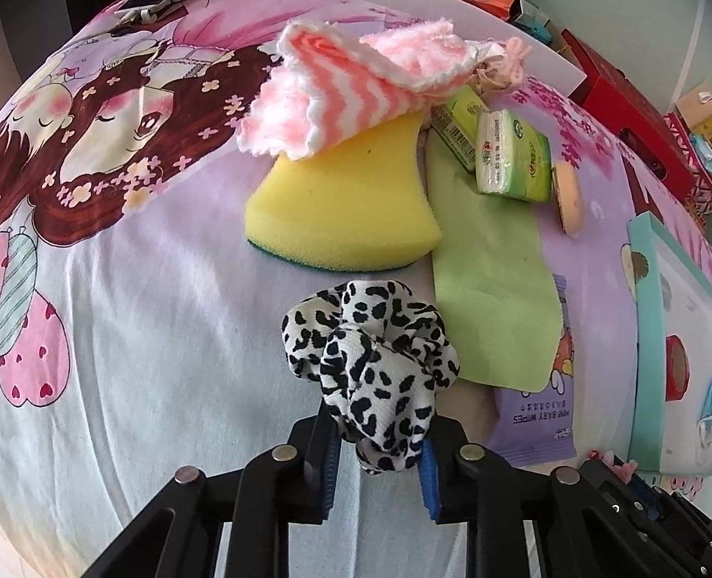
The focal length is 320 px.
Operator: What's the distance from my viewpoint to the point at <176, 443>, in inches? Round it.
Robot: 4
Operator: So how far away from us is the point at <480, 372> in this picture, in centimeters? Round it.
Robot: 13
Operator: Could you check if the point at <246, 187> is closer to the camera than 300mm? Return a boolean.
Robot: true
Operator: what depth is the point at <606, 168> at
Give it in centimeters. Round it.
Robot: 25
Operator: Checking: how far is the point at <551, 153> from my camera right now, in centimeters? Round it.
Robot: 22
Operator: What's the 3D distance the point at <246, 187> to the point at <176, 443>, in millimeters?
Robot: 121
